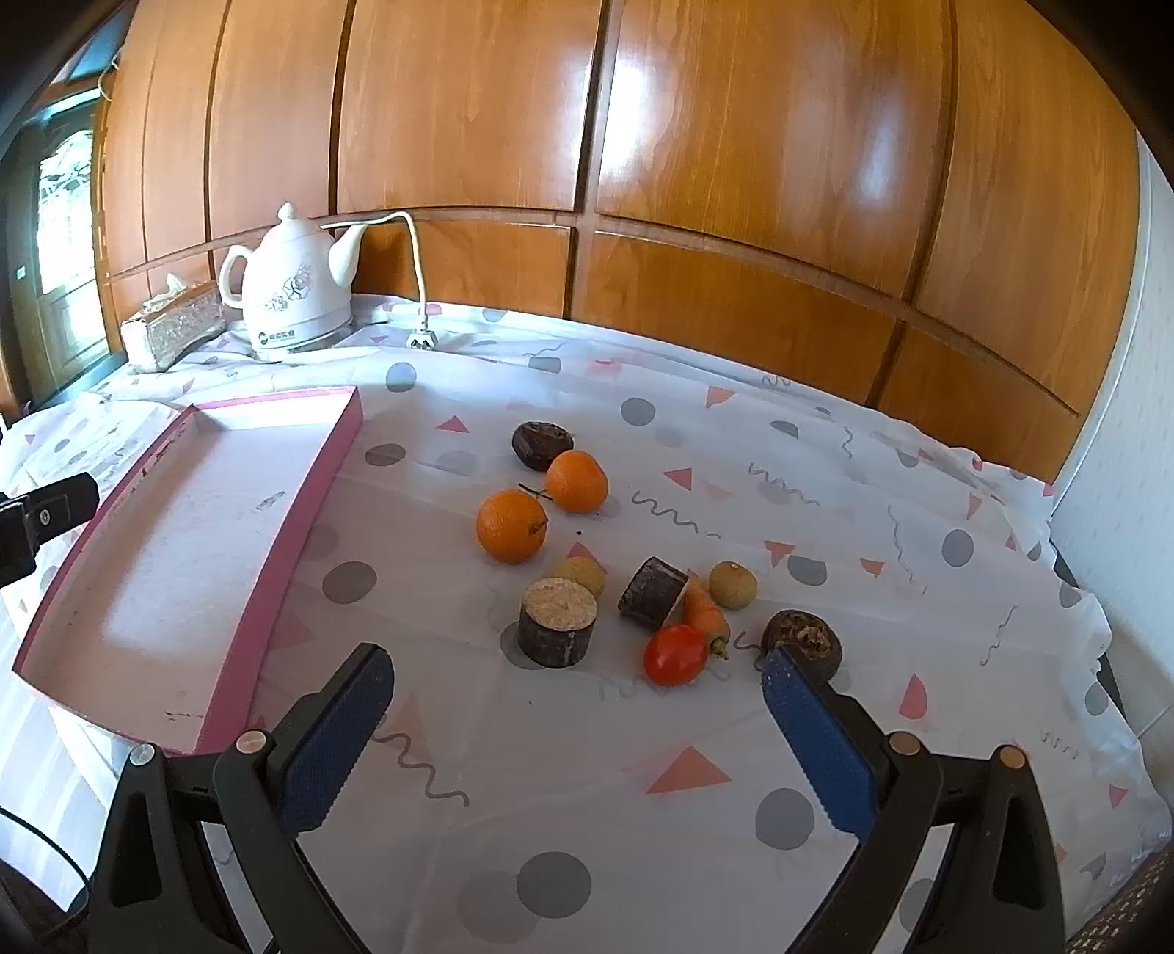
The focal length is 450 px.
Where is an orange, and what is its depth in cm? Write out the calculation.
Position in the image: (511, 521)
Edge pixels: (485, 499), (537, 551)
Size in the image = √((537 - 485)² + (551 - 499)²) = 74 px
Actual size ≈ 3.9 cm
Distance = focal length · actual size / size in the image = 450 · 3.9 / 74 = 23.7 cm
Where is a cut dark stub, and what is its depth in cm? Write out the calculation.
Position in the image: (560, 610)
Edge pixels: (546, 667), (565, 580)
Size in the image = √((565 - 546)² + (667 - 580)²) = 89 px
Actual size ≈ 4.1 cm
Distance = focal length · actual size / size in the image = 450 · 4.1 / 89 = 20.7 cm
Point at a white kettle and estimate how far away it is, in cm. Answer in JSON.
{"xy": [295, 289], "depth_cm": 39.9}
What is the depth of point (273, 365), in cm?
39.8
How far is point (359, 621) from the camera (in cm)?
19.8
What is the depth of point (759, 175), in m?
0.337
